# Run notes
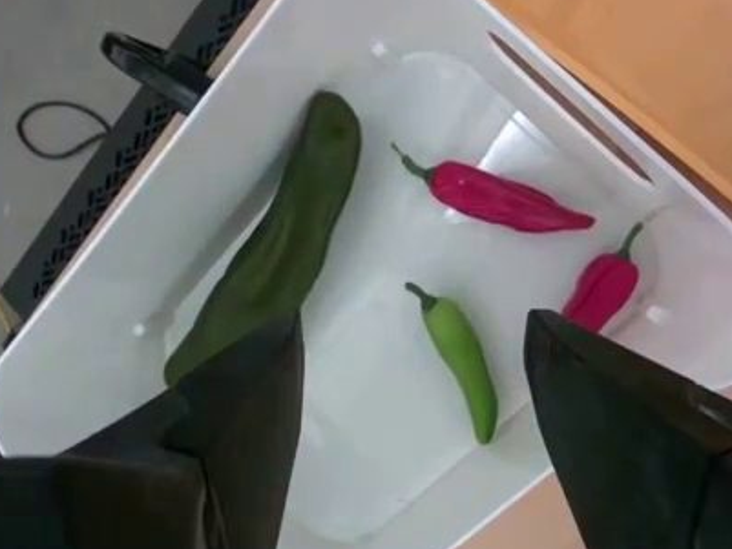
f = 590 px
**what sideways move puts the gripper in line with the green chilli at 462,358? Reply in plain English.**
Probably 2.6 cm right.

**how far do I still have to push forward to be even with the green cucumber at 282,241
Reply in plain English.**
That'd be 9.4 cm.

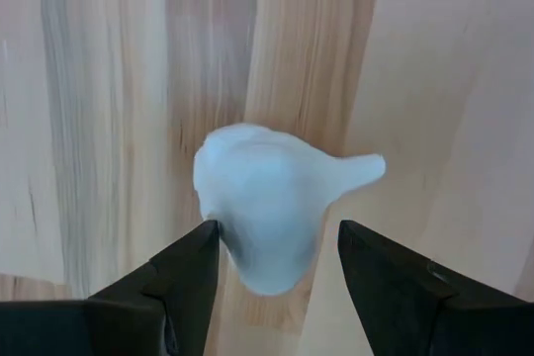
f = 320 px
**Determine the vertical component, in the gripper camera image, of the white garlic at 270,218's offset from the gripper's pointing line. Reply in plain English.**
Nudge it 0.6 cm up.

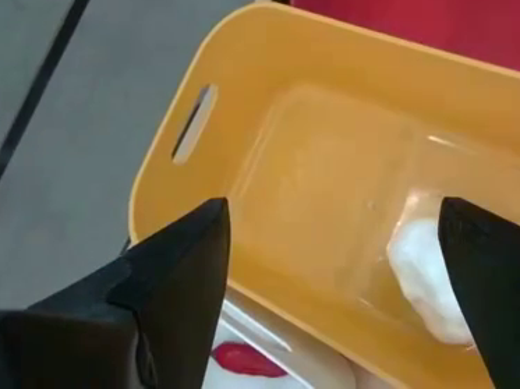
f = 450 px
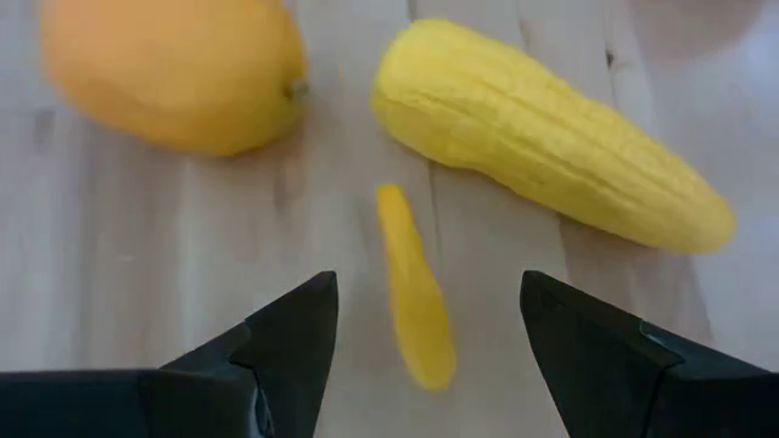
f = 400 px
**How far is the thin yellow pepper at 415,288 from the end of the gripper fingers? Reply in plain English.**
1.2 cm in a straight line.

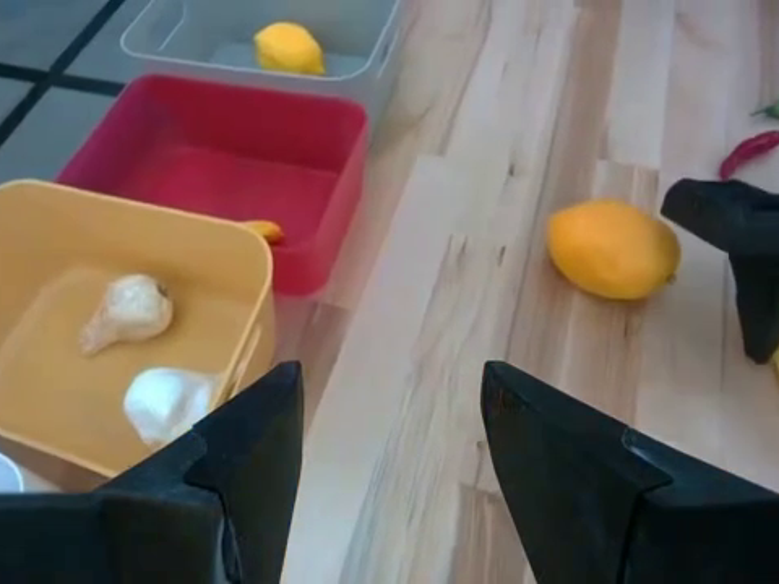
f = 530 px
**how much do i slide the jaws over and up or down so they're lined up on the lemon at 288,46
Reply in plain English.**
Correction is 5.7 cm left and 10.2 cm up.

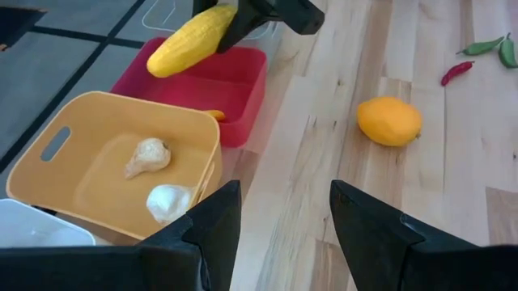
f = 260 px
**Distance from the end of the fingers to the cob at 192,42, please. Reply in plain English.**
The gap is 21.2 cm.

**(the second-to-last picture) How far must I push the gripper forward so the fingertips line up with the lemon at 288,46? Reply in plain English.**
I'd say 37.0 cm.

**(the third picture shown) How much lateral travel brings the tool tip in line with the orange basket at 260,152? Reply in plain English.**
I'd say 3.2 cm left.

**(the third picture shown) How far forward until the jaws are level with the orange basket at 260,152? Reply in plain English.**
17.9 cm in the pointing direction.

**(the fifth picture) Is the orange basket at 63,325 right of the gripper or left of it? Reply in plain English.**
Left, no doubt.

